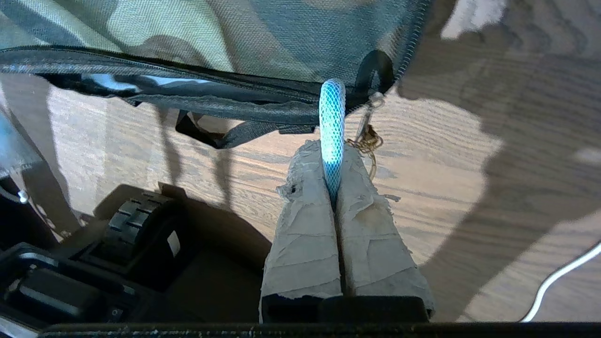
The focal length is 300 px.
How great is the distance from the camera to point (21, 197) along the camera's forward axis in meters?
0.745

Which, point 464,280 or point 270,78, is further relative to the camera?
point 464,280

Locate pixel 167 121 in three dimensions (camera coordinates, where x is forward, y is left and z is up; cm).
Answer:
(44.0, 19.6, 7.2)

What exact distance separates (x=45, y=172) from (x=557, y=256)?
923mm

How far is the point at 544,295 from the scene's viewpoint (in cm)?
41.0

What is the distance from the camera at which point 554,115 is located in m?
0.275

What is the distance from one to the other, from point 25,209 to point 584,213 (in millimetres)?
1132

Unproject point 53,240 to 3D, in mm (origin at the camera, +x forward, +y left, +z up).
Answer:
(870, 725, -206)

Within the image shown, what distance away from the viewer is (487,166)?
32.5 centimetres

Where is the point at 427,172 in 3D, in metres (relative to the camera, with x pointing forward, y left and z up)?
(0.354, -0.151, -0.004)

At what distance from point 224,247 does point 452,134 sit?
46.0 cm

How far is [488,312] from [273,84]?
51.6 cm

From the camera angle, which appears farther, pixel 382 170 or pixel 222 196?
pixel 222 196

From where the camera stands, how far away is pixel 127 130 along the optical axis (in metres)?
0.479

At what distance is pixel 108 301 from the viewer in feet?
1.220

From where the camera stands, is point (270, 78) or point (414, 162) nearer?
point (270, 78)

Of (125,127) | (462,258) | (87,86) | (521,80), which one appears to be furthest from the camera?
(125,127)

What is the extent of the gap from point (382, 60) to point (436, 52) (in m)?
0.173

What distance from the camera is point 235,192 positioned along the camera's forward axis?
487 mm

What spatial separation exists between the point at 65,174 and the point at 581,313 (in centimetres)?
93.5

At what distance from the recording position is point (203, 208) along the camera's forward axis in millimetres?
543

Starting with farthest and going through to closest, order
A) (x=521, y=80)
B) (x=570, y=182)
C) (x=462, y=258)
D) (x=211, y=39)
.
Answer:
(x=462, y=258), (x=570, y=182), (x=521, y=80), (x=211, y=39)

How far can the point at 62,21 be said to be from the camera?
0.188 m
